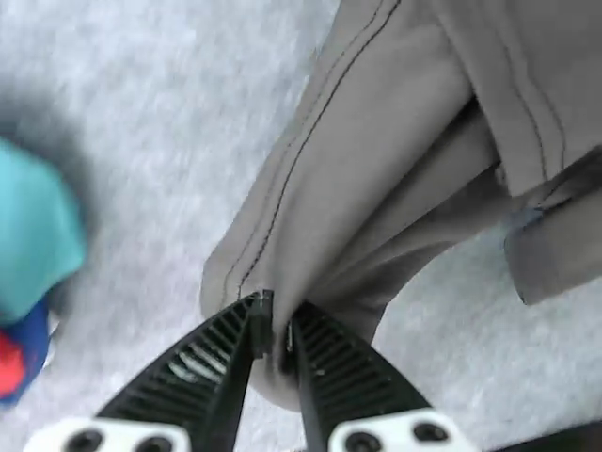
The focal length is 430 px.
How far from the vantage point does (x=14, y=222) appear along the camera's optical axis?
178 millimetres

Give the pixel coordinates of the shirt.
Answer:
(376, 169)

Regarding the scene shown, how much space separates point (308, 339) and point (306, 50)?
0.436 feet

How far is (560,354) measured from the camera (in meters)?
0.247

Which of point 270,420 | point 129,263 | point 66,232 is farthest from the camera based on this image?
point 270,420

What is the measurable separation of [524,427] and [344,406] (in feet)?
0.816

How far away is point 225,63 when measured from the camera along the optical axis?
192mm

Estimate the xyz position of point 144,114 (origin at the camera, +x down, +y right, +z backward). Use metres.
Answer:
(-0.050, -0.069, -0.202)

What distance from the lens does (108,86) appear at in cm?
19.8

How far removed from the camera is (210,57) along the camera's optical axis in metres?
0.191

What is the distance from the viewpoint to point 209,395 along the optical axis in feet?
0.283

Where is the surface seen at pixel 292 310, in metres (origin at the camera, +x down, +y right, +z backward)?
(0.025, 0.000, -0.122)

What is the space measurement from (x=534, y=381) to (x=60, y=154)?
291 millimetres

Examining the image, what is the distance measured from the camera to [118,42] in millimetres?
190

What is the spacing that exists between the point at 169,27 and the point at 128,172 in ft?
0.234

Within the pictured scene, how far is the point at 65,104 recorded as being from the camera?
0.201 m

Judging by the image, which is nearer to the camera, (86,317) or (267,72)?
(267,72)

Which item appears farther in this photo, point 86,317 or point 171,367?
point 86,317
